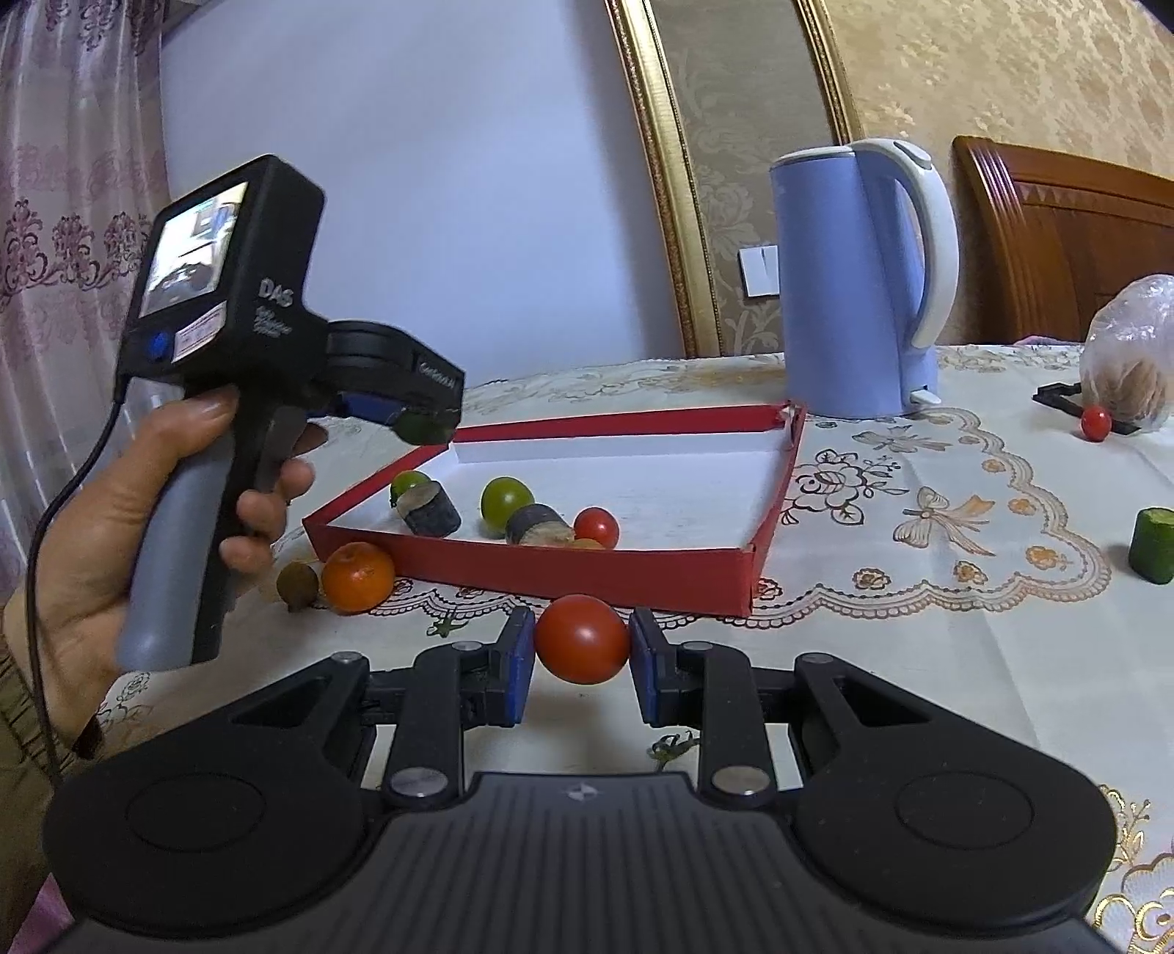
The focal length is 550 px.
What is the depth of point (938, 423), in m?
0.374
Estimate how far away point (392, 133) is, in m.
0.967
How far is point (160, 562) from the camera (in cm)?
14.9
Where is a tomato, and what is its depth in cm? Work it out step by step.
Position in the image: (582, 639)
Opposite edges: (576, 684), (588, 595)
Size in the image = sqrt((588 - 576)^2 + (684 - 595)^2) = 90 px
Physical size ≈ 2.2 cm
Distance from the camera = focal length * physical size / size in the image = 550 * 2.2 / 90 = 13.4 cm
